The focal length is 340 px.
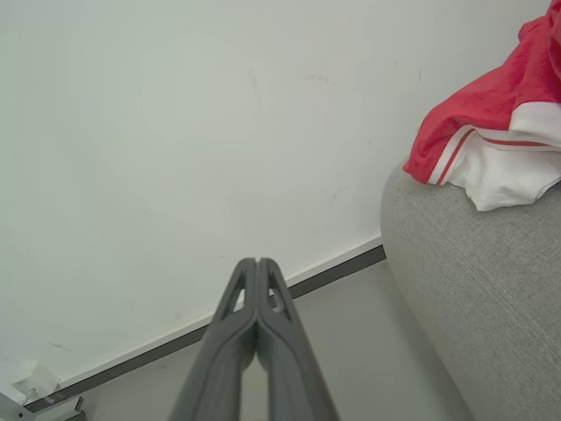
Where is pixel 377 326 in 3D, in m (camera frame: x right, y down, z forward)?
(0.191, 0.229, 0.661)

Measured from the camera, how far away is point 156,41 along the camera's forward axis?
22.49 inches

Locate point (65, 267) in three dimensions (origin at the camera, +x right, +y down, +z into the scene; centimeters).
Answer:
(-49.8, 13.0, 74.3)

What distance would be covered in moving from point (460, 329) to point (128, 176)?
24.32 inches

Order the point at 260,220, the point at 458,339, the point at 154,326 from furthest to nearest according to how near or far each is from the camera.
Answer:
the point at 154,326 > the point at 260,220 > the point at 458,339

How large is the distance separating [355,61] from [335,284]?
1.566ft

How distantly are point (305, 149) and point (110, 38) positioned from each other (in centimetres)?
38.1

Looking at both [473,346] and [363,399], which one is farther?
[363,399]

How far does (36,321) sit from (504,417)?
3.245 ft

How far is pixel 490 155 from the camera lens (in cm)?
29.1

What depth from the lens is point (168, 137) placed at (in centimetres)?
64.1

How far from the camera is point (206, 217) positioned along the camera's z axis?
2.357 ft

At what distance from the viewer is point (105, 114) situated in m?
0.61

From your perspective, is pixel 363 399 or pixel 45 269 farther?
pixel 45 269

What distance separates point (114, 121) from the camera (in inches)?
24.37

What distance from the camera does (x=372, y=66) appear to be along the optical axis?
619 mm

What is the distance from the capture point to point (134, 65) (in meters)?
0.58

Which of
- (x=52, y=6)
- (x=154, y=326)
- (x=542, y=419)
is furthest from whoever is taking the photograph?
(x=154, y=326)

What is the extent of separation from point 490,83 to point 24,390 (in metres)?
1.22

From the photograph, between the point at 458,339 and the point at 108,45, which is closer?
the point at 458,339

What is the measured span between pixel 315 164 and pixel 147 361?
2.311 ft

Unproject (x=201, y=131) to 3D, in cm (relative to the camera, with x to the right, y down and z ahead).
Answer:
(-14.9, -14.6, 64.0)

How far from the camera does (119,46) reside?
0.57 metres
